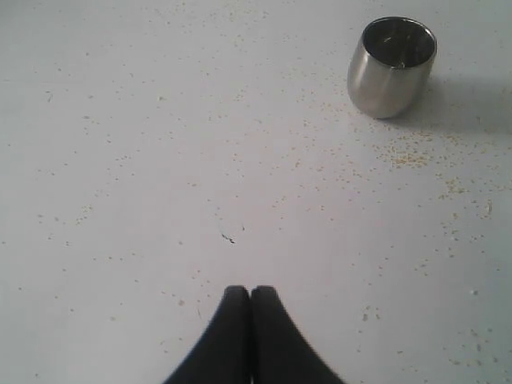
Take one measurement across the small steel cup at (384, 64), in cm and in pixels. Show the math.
Real size ~ 6.8 cm
Edges: (355, 53), (425, 81)
Size in pixels = sqrt((425 - 355)**2 + (81 - 53)**2) = 75 px
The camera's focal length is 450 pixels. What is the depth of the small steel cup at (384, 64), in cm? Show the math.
Distance from the camera = focal length * real size / size in pixels = 450 * 6.8 / 75 = 40.8 cm
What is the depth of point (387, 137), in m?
0.449
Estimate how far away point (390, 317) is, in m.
0.362
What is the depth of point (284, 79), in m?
0.491
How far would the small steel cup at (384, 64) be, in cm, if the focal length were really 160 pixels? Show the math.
Distance from the camera = focal length * real size / size in pixels = 160 * 6.8 / 75 = 14.5 cm
